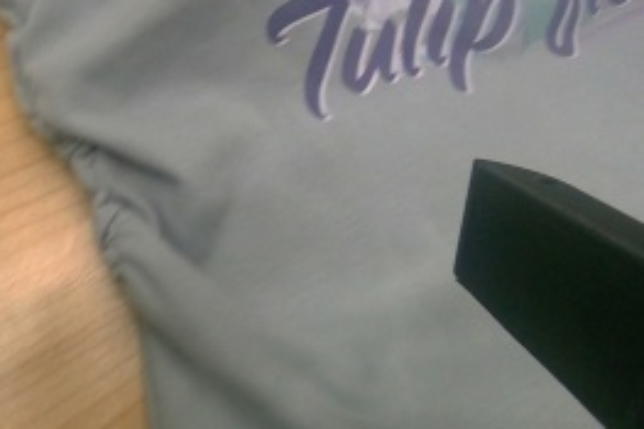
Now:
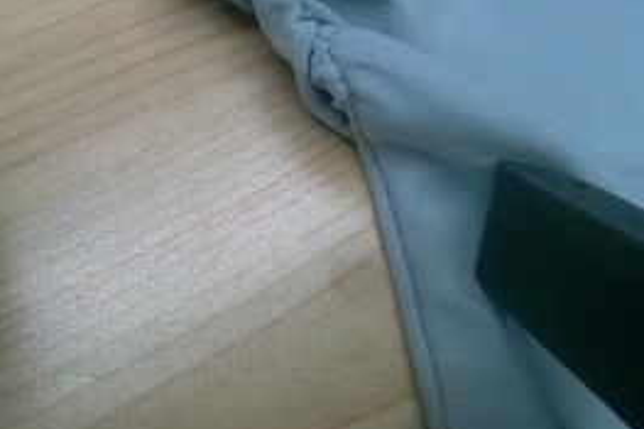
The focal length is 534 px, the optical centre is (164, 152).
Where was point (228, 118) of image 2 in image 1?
[59, 271]
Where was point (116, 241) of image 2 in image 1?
out of view
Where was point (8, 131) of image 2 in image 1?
out of view
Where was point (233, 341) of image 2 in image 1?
out of view
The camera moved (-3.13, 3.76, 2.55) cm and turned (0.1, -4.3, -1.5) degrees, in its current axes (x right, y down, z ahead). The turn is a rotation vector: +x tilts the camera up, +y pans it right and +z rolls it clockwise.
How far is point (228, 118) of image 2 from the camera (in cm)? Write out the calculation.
Same point in image 1: (59, 271)
Lens distortion: small
With the camera's turn undone = (59, 271) rotated by (-0.1, 4.3, 1.5) degrees = (97, 268)
Shift in y = 268 - 118 = 150 px
Pixels from centre = 268 - 152 = 116 px
Depth = (focal length * move down - pixels from centre * move ahead) / shift = (534 * 3.76 - 116 * 2.55) / 150 = (2007.84 - 295.8) / 150 = 1712.04 / 150 = 11.4 cm
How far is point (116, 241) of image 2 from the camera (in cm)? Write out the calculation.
Same point in image 1: out of view, so can't triangulate
Depth by eye ≈ 10.3 cm
